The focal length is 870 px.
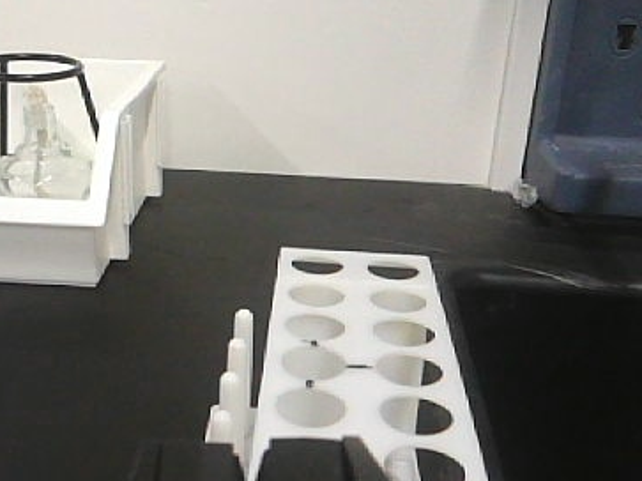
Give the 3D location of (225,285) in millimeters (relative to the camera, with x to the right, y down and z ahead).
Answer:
(-65, 31, 591)

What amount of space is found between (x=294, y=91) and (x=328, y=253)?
412 mm

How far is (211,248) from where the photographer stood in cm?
65.0

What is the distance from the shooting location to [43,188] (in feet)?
2.050

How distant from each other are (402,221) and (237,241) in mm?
142

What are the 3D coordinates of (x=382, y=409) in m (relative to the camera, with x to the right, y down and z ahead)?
(0.020, 0.056, 0.289)

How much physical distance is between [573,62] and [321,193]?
233 millimetres

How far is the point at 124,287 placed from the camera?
57.8cm

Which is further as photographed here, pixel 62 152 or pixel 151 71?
pixel 151 71

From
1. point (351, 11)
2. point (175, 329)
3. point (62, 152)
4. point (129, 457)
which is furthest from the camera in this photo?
point (351, 11)

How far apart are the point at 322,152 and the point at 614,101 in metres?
0.250

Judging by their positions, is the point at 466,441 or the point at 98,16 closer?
the point at 466,441

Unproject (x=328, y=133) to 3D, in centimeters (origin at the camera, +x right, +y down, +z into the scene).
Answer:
(0.6, -9.7, 80.8)

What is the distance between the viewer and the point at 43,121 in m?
0.620

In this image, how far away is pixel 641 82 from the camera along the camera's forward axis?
75.6 centimetres

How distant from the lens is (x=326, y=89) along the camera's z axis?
793 millimetres

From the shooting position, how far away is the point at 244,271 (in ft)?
2.015

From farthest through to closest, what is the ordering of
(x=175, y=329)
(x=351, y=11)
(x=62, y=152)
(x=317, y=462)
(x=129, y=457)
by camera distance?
(x=351, y=11) > (x=62, y=152) > (x=175, y=329) > (x=129, y=457) > (x=317, y=462)

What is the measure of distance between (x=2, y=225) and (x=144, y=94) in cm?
16.3

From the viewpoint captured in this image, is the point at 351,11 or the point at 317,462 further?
the point at 351,11

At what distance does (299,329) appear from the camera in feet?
1.102

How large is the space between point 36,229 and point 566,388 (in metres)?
0.386

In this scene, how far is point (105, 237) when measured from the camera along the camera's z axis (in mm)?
575
